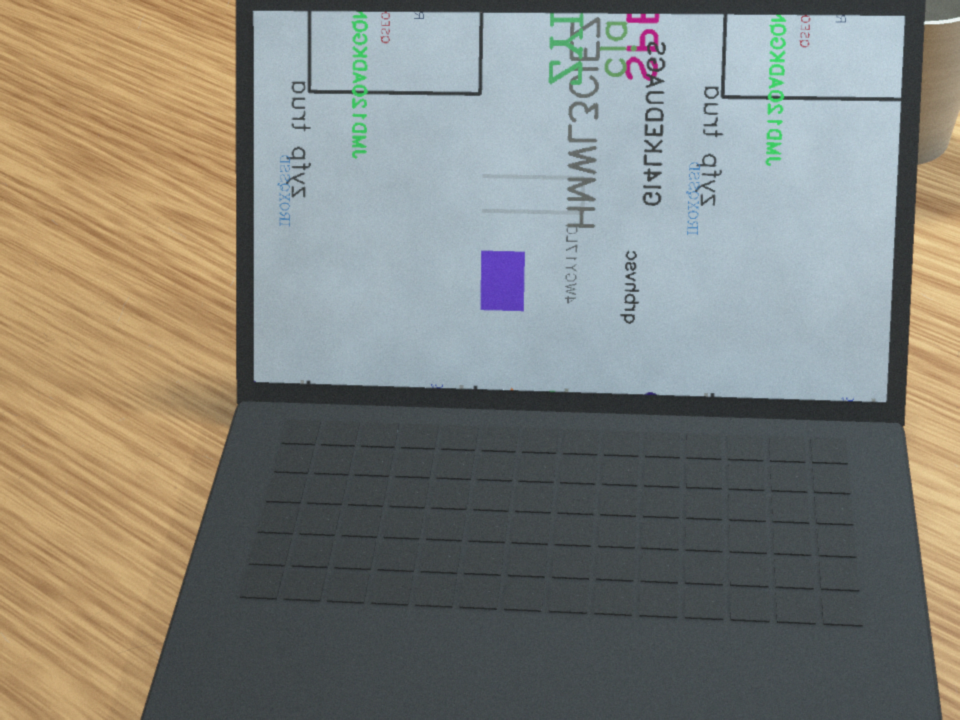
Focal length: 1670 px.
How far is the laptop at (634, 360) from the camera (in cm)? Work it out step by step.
Physical span ≈ 31.9 cm
Opposite edges: (236, 360), (907, 360)
Apparent span = 907 - 236 = 671 px
Distance = focal length · physical span / apparent span = 1670 · 31.9 / 671 = 79.4 cm
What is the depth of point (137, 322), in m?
0.88
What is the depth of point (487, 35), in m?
0.78
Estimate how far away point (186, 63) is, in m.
1.08
